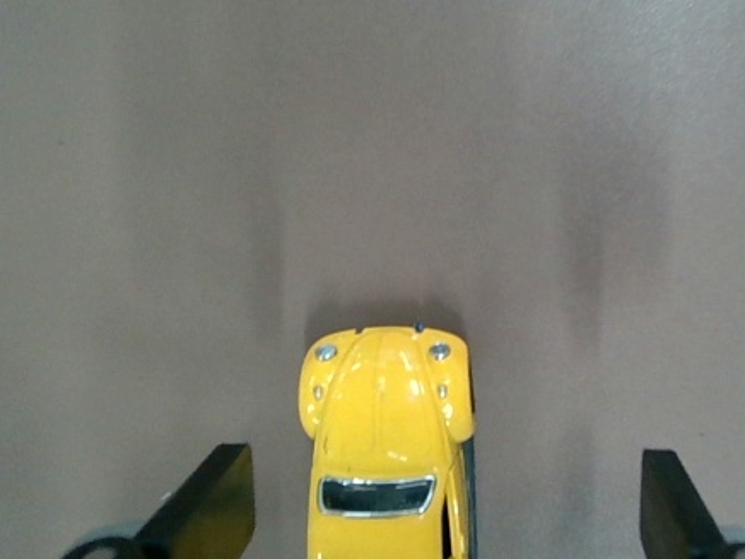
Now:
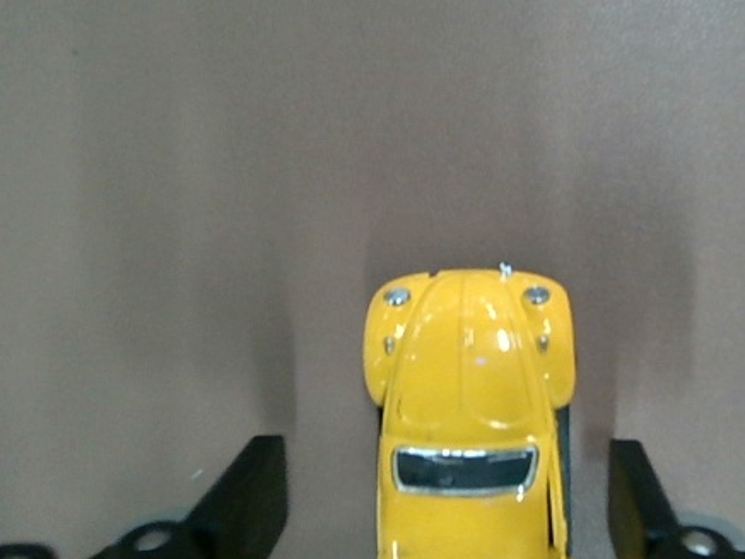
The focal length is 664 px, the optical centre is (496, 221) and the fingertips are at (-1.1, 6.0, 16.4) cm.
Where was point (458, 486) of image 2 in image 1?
[371, 508]
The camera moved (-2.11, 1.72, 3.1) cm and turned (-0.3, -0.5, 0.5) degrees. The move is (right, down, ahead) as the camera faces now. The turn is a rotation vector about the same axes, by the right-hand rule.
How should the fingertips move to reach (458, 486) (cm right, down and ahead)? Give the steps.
In image 1: (371, 508)
Lens distortion: small
Without the rotation = (371, 508) rotated by (0.3, 0.5, -0.5) degrees = (380, 504)
Parallax in x = 380 - 458 = -78 px
Pixels from centre = 380 - 496 = -116 px
Depth = (focal length × move right - pixels from centre × move ahead) / parallax = (664 × (-2.11) - (-116) × 3.1) / (-78) = (-1401.04 - (-359.6)) / (-78) = -1041.44 / (-78) = 13.4 cm
Right of the camera = (x - centre x) × depth / focal length = (458 - 496) × 13.4 / 664 = -0.8 cm
Down from the camera = (y - centre y) × depth / focal length = (486 - 221) × 13.4 / 664 = 5.3 cm
Offset = (right, down, depth) - fingertips = (-0.8, 5.3, 13.4) - (-1.1, 6.0, 16.4) = (0.3, -0.7, -3.0) cm
Would the fingertips close on that exact spot? maybe
